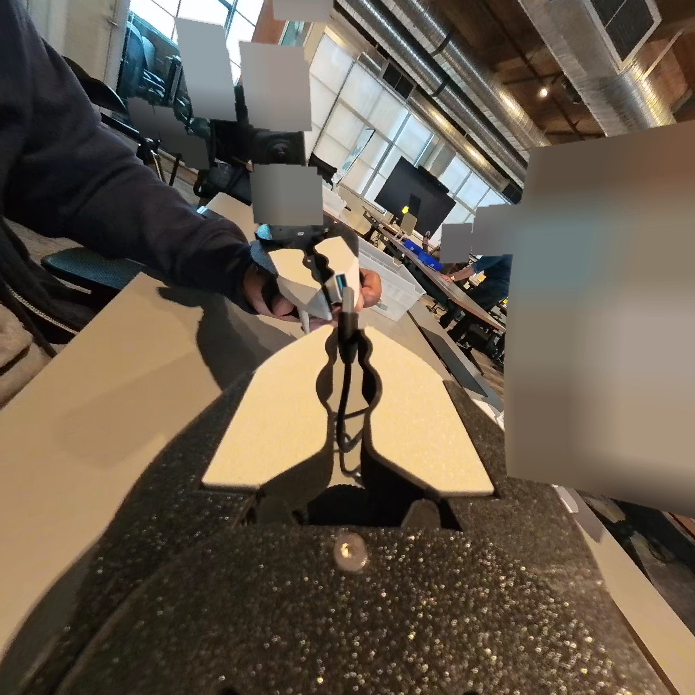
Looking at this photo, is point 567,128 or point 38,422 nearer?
point 38,422

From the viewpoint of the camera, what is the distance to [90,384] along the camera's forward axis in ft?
0.684

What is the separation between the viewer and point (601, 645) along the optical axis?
44mm

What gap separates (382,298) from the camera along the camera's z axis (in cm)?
68.8

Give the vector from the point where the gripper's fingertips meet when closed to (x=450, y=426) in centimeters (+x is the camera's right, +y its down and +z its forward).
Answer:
(2.7, 3.0, -6.5)

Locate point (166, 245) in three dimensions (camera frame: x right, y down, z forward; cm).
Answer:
(-20.5, -11.6, 32.9)

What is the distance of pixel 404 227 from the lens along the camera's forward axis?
3.927 metres

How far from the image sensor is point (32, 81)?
255mm

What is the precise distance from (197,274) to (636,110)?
3.834 meters

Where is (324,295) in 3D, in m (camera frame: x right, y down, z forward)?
(-0.015, -0.035, 0.195)

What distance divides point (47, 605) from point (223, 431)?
14.2cm

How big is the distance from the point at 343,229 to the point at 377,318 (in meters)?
0.426

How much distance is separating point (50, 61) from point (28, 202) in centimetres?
13.3

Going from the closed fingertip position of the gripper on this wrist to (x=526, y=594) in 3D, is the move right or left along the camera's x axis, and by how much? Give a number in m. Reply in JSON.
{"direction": "right", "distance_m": 0.027}

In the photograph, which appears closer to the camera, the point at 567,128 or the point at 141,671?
the point at 141,671

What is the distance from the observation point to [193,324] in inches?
12.47

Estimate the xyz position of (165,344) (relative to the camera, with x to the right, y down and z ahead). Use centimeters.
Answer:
(-17.2, -0.3, 27.4)

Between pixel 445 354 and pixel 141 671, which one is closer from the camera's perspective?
pixel 141 671

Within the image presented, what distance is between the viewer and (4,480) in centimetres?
14.8

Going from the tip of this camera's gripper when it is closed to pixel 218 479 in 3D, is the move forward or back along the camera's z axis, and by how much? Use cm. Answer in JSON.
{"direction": "back", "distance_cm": 8.0}

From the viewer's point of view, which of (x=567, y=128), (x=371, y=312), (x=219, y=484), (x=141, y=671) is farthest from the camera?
(x=567, y=128)

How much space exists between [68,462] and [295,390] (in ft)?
0.565

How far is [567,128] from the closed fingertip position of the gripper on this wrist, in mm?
5992

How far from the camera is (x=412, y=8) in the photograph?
3.495m

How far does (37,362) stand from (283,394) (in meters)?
0.311

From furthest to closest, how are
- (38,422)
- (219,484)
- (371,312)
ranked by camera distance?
(371,312) → (38,422) → (219,484)

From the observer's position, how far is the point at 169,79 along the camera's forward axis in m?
3.108
